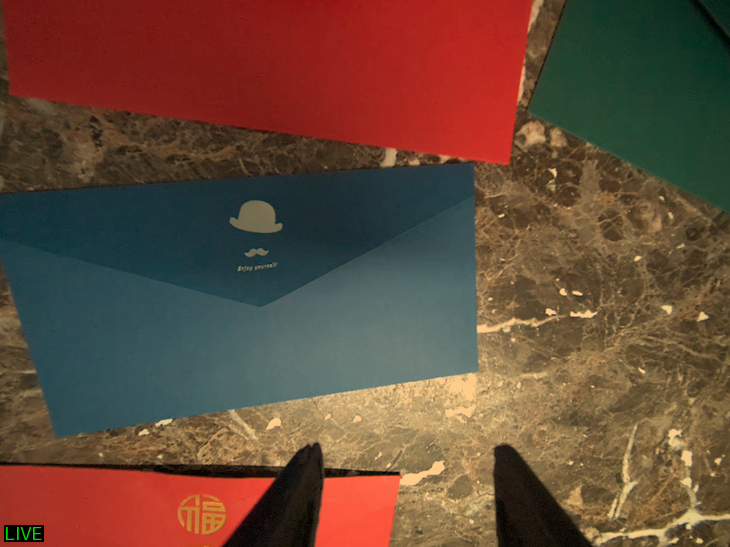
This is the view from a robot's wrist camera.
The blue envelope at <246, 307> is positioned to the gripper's left.
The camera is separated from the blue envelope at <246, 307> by 0.164 meters.
